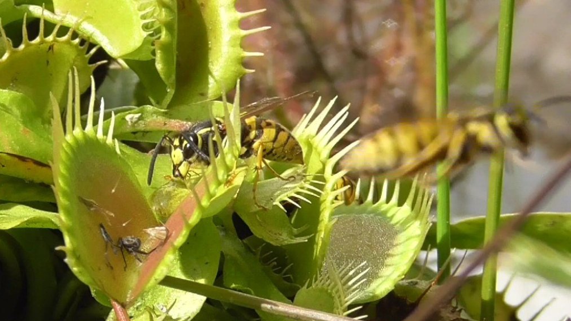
Measured from the camera, the venus flytrap trap located at <35, 56> is 11.6 cm away.
Taking depth into account, the yellow and black wasp located at <251, 144> and the venus flytrap trap located at <35, 56> are 2.4 cm apart.
The overall length of the yellow and black wasp located at <251, 144> works out to 1.4 cm.
